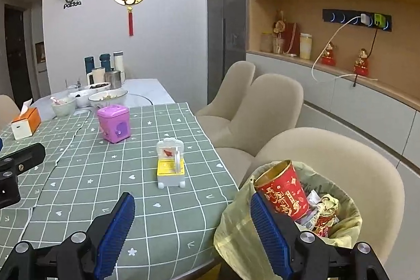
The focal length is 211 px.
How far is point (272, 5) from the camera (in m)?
1.273
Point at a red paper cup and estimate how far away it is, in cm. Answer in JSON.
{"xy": [284, 193], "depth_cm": 28.3}
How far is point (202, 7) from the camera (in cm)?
195.0
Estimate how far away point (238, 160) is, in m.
1.107
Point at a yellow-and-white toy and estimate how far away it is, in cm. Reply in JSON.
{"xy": [171, 165], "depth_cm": 42.9}
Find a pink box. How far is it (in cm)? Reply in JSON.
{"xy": [114, 125], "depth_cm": 54.4}
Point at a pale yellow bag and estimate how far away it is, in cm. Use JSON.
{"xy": [243, 242], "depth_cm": 28.2}
